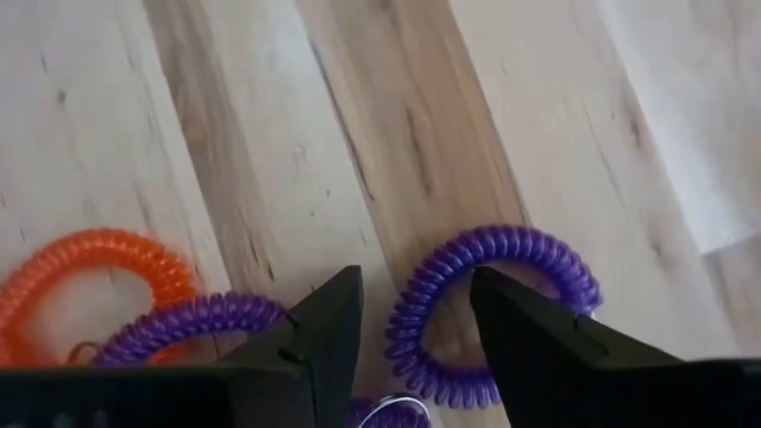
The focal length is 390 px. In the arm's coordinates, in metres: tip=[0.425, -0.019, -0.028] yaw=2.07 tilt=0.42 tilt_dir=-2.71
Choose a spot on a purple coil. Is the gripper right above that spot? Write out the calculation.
Purple coil: at (514, 244)
Spot straight below the gripper: (421, 280)
Error right in the image ~ 0.023 m
Error up in the image ~ 0.010 m
Image right, in the arm's axes = (cos(yaw), sin(yaw)) = (cos(2.07), sin(2.07)) = (-0.479, 0.878)
Image up, in the arm's axes = (-sin(yaw), cos(yaw)) = (-0.878, -0.479)
Move = error right * image right + error up * image up = 0.023 * (-0.479, 0.878) + 0.010 * (-0.878, -0.479) = (-0.020, 0.015) m
Target = tip + move = (0.425, -0.019) + (-0.020, 0.015) = (0.405, -0.004) m
Distance to move = sqrt((-0.020)**2 + 0.015**2) = 0.025 m
Lined up (within 0.02 m)? 0.025 >= 0.02, so no
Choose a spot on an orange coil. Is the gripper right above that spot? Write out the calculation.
Orange coil: at (88, 279)
Spot straight below the gripper: (421, 280)
Error right in the image ~ -0.089 m
Error up in the image ~ 0.001 m
Image right, in the arm's axes = (cos(yaw), sin(yaw)) = (cos(2.07), sin(2.07)) = (-0.479, 0.878)
Image up, in the arm's axes = (-sin(yaw), cos(yaw)) = (-0.878, -0.479)
Move = error right * image right + error up * image up = -0.089 * (-0.479, 0.878) + 0.001 * (-0.878, -0.479) = (0.042, -0.079) m
Target = tip + move = (0.425, -0.019) + (0.042, -0.079) = (0.467, -0.098) m
Distance to move = sqrt(0.042**2 + (-0.079)**2) = 0.089 m
Lined up (within 0.02 m)? 0.089 >= 0.02, so no
